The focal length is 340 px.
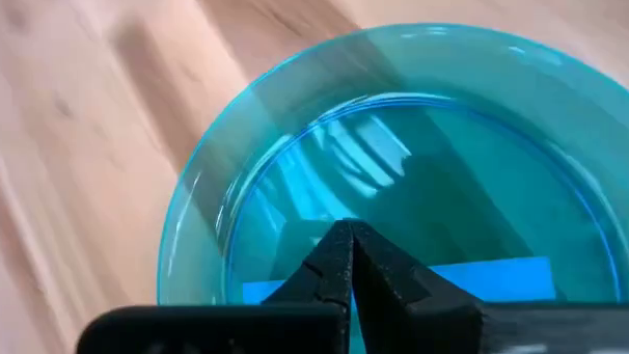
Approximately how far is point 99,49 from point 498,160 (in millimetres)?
156

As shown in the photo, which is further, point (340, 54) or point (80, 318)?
point (80, 318)

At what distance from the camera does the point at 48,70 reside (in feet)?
0.472

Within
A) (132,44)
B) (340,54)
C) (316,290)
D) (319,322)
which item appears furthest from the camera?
(132,44)

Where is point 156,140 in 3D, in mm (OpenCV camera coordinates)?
(-59, -14, 127)

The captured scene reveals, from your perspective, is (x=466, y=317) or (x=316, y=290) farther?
(x=316, y=290)

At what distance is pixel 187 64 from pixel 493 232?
0.394 ft

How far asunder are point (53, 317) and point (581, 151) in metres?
0.201

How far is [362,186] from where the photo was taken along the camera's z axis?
11.8 centimetres

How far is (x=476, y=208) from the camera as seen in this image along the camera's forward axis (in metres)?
0.107

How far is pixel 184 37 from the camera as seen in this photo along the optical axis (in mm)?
125

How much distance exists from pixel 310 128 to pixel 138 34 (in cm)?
7.7

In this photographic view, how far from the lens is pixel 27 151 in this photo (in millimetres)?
146

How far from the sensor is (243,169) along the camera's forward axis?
4.97 inches

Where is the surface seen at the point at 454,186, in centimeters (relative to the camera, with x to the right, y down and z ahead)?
(4.6, 0.3, 11.0)

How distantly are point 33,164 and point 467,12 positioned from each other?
0.176m

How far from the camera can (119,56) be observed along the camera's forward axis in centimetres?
13.3

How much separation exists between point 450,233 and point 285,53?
81 millimetres

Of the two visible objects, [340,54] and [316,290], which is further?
[340,54]

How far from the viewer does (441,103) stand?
11.1cm

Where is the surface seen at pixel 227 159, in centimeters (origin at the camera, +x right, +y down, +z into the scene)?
(-3.2, -0.7, 12.5)

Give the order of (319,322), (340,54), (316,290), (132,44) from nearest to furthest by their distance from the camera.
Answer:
(319,322)
(316,290)
(340,54)
(132,44)

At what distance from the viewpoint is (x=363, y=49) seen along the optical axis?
0.360ft
